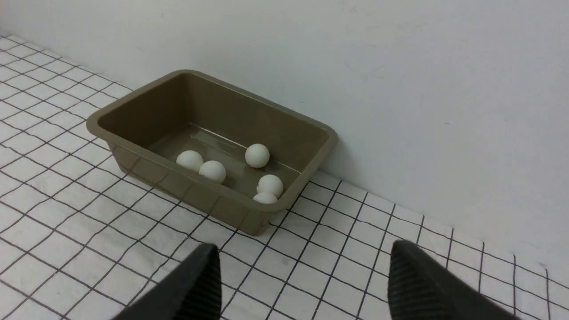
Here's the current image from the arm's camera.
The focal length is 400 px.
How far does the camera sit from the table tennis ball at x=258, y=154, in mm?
649
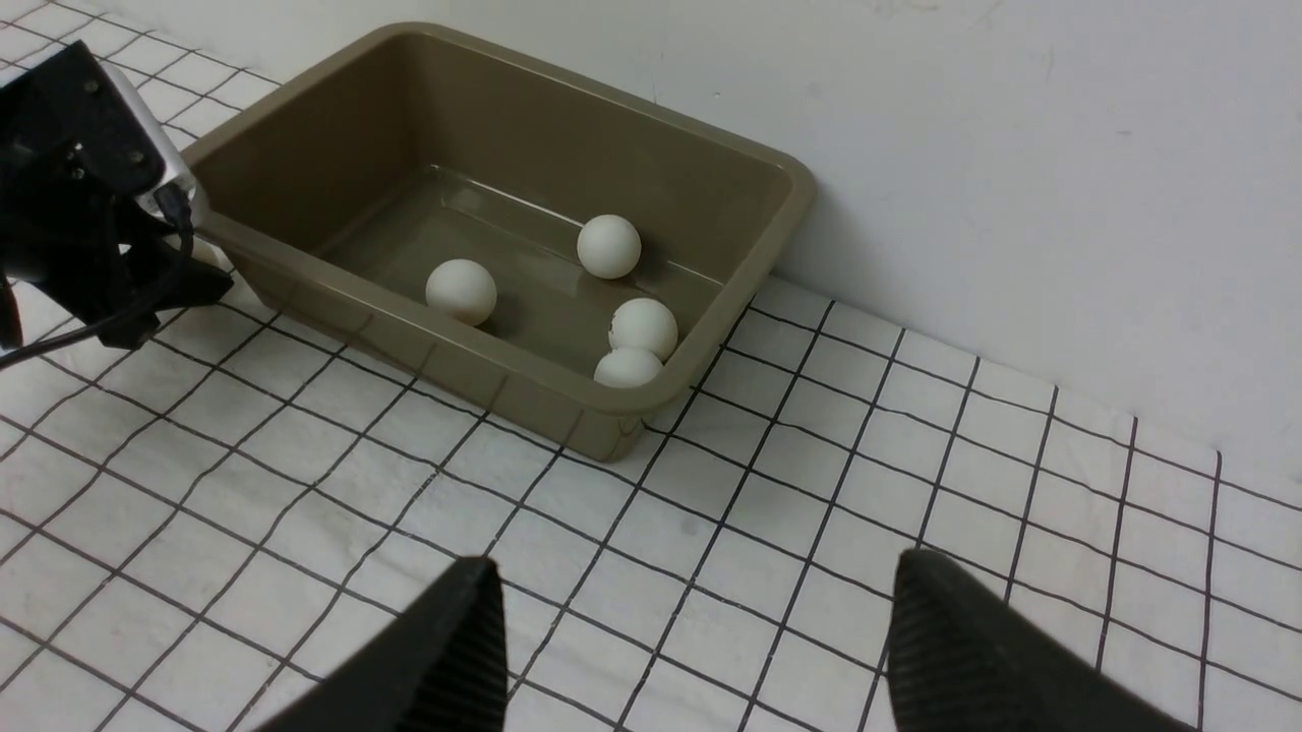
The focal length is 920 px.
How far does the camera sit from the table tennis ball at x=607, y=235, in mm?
566
